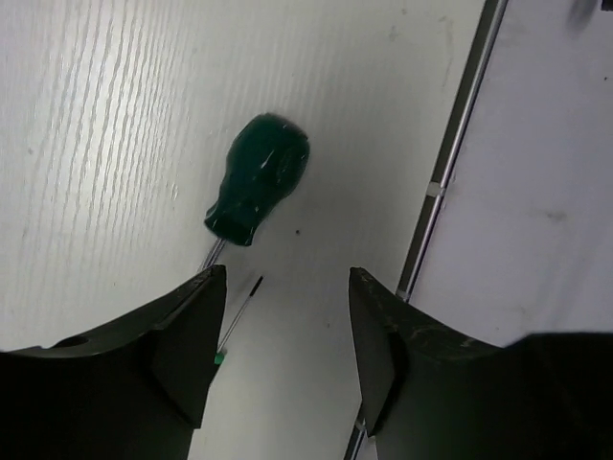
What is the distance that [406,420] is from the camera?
0.232ft

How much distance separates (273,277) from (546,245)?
17.3 cm

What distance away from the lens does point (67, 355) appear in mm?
61

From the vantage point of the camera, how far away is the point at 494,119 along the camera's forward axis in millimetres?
205

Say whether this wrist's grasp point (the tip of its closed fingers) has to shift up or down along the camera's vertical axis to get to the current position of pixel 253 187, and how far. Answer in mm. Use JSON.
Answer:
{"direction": "up", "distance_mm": 37}

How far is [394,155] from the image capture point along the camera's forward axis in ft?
0.661

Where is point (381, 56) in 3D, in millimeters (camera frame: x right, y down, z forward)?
(41, -89, 186)

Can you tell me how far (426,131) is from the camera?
7.94 inches

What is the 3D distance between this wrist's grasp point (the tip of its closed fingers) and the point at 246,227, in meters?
0.035

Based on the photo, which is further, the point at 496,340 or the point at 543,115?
the point at 496,340

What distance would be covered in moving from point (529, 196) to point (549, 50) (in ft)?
0.263

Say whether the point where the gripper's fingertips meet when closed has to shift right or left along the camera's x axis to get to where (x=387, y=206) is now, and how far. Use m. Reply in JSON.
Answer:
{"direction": "right", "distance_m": 0.054}

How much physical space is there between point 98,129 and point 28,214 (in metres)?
0.052

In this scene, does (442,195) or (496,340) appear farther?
(496,340)

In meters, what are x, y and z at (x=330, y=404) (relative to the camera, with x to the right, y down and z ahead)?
(0.020, 0.108, 0.237)

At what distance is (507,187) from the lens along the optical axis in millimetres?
218

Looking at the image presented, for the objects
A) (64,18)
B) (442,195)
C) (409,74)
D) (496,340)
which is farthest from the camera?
(496,340)

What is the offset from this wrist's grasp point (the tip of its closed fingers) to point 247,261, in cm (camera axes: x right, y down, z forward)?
(-2.2, -0.2, 5.2)

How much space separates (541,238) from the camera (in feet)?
0.764

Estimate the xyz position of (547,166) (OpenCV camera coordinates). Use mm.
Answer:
(147, -40, 220)

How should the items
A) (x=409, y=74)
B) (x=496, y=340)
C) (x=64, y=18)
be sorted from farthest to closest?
(x=496, y=340), (x=409, y=74), (x=64, y=18)

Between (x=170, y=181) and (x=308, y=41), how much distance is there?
94mm

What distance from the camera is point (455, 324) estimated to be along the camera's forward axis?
0.778ft

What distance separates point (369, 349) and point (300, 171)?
0.294 ft

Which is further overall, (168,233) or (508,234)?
(508,234)

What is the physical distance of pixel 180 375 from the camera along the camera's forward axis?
0.095 metres

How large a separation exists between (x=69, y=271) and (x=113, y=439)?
143 mm
